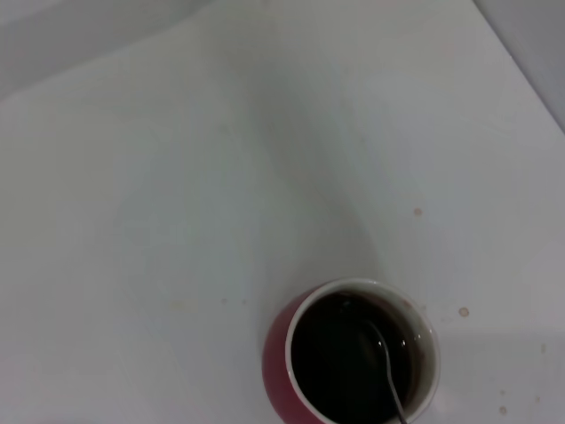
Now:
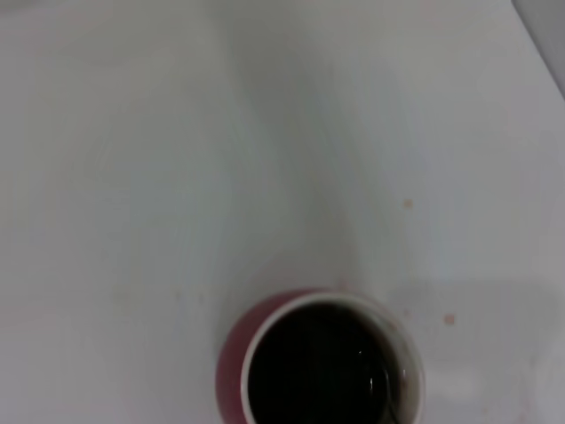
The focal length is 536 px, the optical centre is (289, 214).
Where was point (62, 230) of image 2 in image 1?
[126, 251]
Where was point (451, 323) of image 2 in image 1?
[466, 315]
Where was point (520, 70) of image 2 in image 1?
[507, 92]
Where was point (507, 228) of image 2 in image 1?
[508, 228]
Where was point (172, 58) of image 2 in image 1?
[208, 105]
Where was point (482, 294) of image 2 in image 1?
[491, 287]
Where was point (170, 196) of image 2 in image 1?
[213, 217]
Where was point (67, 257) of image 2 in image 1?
[131, 273]
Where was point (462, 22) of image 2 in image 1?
[452, 56]
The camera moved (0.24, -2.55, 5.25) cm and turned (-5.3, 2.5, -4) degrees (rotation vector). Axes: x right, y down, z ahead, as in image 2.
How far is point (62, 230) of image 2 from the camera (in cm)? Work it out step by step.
Same point in image 1: (126, 251)
Lens distortion: small
Without the rotation = (126, 251) rotated by (5.3, -2.5, 4) degrees = (100, 189)
Parallax in y = 189 - 230 = -41 px
Pixels from centre = 189 - 214 = -25 px
Depth = (focal length * move down - pixels from centre * move ahead) / parallax = (536 * (-2.55) - (-25) * 5.25) / (-41) = (-1366.8 - (-131.25)) / (-41) = -1235.55 / (-41) = 30.1 cm
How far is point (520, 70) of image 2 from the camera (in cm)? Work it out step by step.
Same point in image 1: (507, 92)
Lens distortion: small
Without the rotation = (507, 92) rotated by (5.3, -2.5, 4) degrees = (495, 56)
Parallax in x = 495 - 520 = -25 px
Pixels from centre = 495 - 289 = 206 px
Depth = (focal length * move right - pixels from centre * move ahead) / parallax = (536 * 0.24 - 206 * 5.25) / (-25) = (128.64 - 1081.5) / (-25) = -952.86 / (-25) = 38.1 cm
